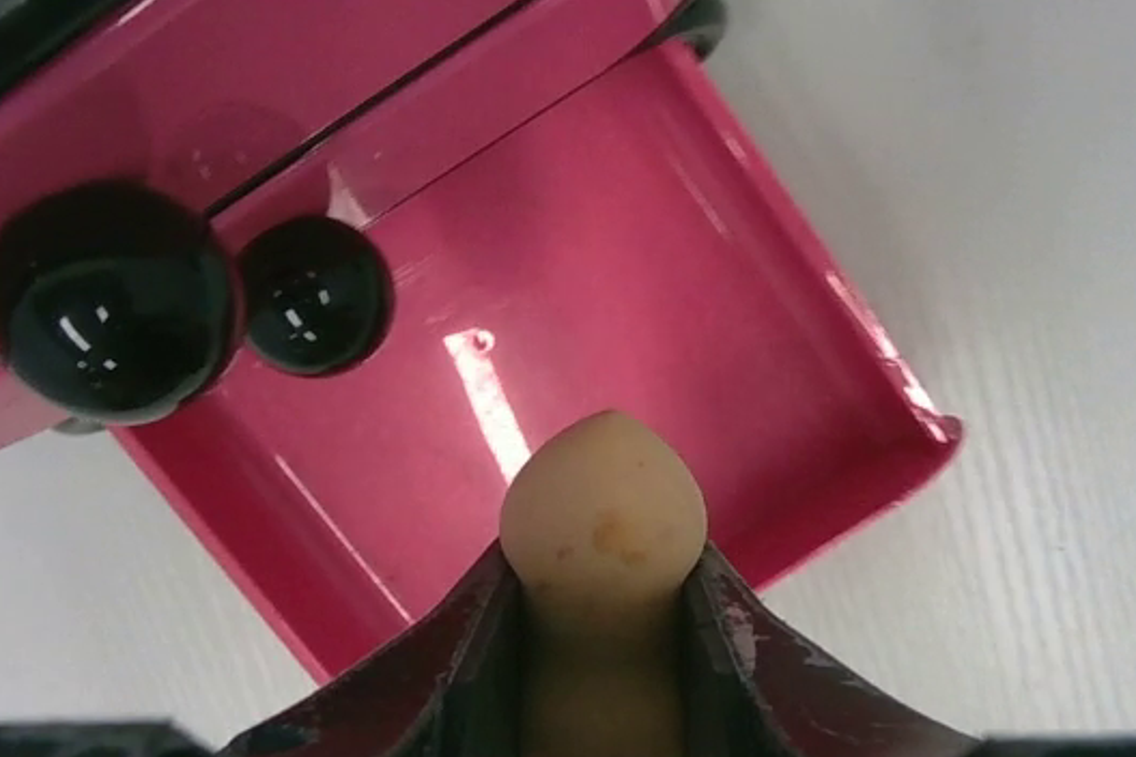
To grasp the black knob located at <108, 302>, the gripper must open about 2.8 centimetres.
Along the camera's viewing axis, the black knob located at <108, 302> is 11.0 centimetres out.
